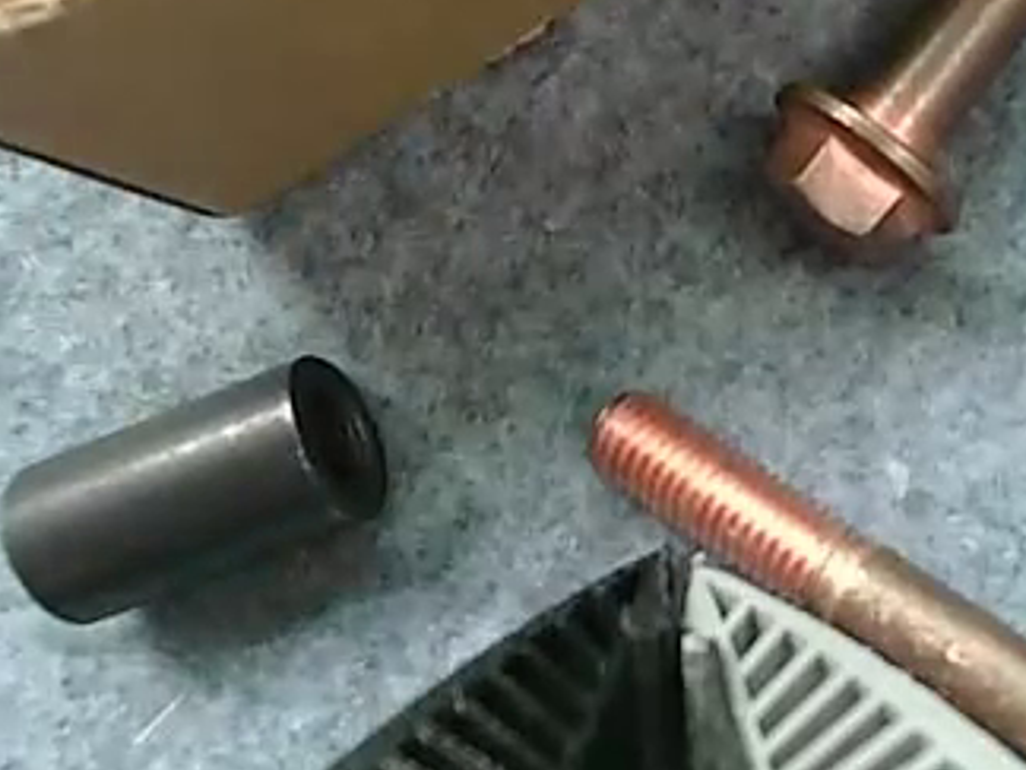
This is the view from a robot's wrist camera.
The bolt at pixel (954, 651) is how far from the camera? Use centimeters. 12.7
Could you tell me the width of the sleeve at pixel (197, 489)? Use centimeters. 1.7
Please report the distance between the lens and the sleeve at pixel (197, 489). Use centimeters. 13.7
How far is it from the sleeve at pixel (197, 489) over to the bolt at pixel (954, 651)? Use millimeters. 73
